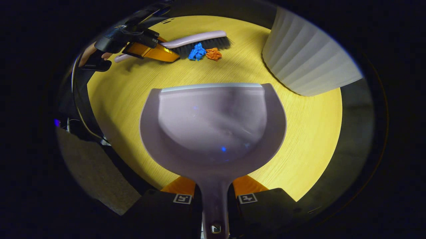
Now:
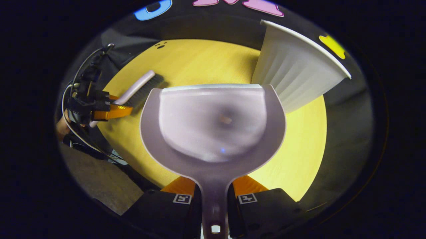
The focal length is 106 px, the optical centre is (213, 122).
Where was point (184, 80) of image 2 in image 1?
hidden
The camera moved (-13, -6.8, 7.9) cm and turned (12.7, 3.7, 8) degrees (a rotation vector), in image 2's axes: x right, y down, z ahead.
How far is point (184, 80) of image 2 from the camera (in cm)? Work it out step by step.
Match in image 1: hidden, so can't triangulate
Depth ~ 32.0 cm
